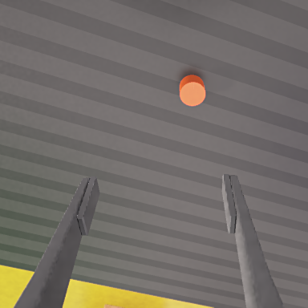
Figure out the distance from the fingertips to the cap. Roughly is fine. Reply in plain English. -> Measured at the fingertips, my distance to the cap is 9 inches.
